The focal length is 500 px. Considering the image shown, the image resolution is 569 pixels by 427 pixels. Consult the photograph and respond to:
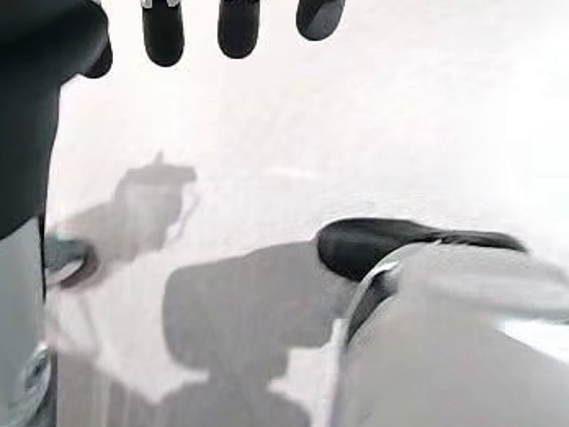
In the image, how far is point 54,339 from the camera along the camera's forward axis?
660 mm

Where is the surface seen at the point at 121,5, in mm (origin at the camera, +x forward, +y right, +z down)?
(624, -215, -275)

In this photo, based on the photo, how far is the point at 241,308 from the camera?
2.000ft

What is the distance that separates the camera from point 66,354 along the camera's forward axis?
657 mm

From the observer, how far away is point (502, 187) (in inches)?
20.57

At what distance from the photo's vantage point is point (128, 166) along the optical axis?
633 millimetres

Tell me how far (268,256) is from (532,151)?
0.29 meters

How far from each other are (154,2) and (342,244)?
1.333 feet

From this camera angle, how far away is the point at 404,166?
21.46 inches

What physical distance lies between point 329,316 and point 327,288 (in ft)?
0.10

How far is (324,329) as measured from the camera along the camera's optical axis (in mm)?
587

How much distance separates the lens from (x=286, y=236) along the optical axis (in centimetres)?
58.7

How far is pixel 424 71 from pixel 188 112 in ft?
0.89

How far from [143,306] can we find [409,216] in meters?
0.34

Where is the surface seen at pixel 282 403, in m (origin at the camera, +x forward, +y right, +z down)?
(0.607, -0.006, 0.216)

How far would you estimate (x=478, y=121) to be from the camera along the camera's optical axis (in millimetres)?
522

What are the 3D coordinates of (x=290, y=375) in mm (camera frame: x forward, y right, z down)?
(602, 3, 184)

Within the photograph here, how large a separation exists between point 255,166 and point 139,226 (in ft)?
0.57
